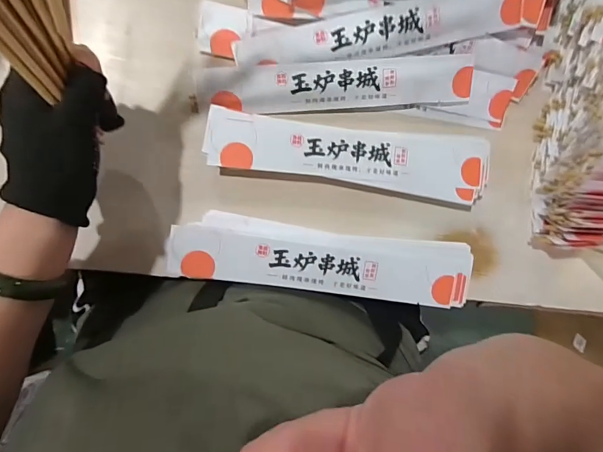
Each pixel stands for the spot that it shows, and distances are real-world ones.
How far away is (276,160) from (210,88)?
0.307ft

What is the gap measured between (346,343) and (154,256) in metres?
0.208

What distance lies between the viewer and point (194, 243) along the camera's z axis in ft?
1.169

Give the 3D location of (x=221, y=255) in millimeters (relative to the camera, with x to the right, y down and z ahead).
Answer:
(-75, 28, 361)

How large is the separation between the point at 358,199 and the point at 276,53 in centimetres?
16.6

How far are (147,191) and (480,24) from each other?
366mm

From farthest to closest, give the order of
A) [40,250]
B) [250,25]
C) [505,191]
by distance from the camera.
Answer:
[505,191] → [250,25] → [40,250]

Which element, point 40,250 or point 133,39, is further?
point 133,39

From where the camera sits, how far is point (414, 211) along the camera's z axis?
41.6 centimetres

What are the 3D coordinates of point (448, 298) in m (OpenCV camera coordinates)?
(0.148, 0.073, 0.384)

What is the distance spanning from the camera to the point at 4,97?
27.1cm

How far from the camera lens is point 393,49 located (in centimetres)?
36.6

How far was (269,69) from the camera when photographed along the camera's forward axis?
36.6cm

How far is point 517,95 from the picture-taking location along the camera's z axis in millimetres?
402

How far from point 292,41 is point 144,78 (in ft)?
0.491

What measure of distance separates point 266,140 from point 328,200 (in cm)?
8.9

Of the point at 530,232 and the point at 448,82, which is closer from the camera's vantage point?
the point at 448,82

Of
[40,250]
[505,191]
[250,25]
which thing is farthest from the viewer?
[505,191]

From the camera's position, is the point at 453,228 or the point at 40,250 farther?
the point at 453,228

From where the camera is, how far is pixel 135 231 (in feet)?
1.272

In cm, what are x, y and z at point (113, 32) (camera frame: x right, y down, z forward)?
(-17.9, -18.5, 36.3)

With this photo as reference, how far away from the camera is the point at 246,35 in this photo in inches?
14.28

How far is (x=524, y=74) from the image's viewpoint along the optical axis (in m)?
0.390
